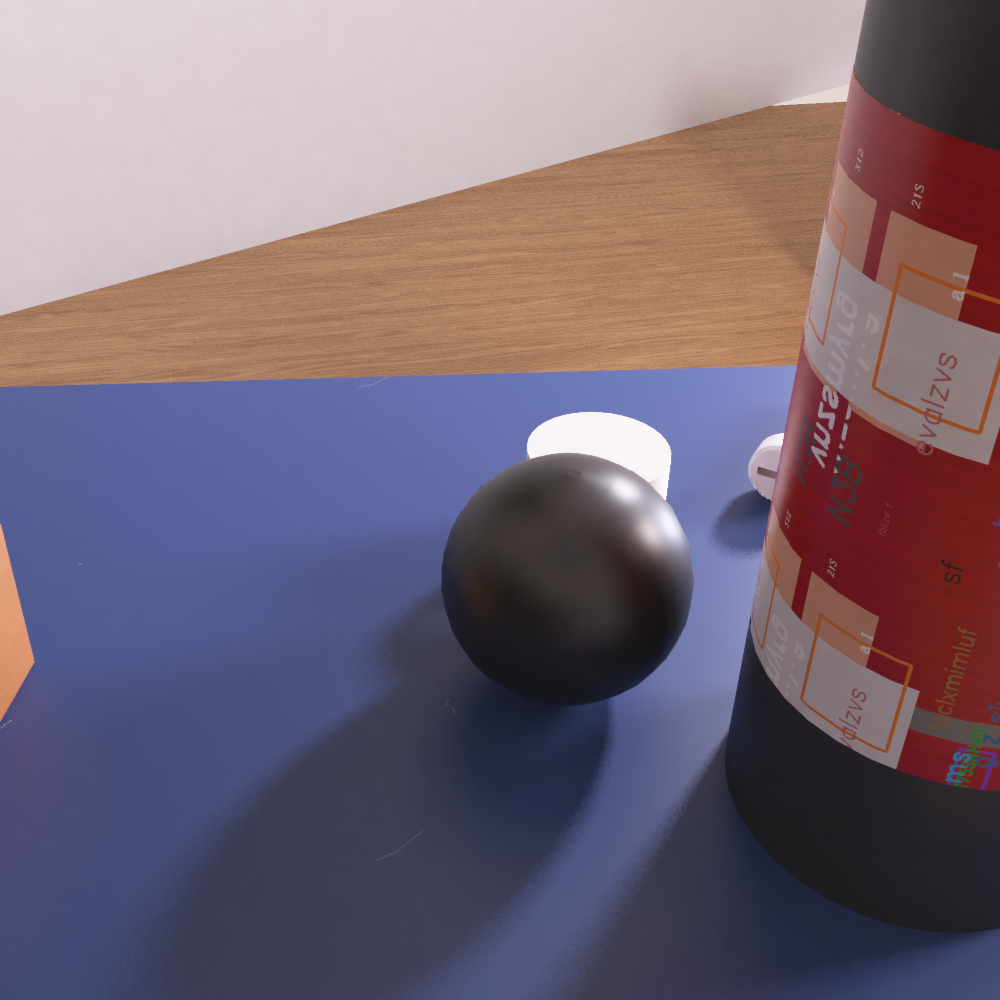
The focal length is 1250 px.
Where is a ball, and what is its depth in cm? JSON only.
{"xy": [567, 579], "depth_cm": 25.5}
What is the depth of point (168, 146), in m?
3.59
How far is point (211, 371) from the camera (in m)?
3.28
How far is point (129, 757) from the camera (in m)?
0.27
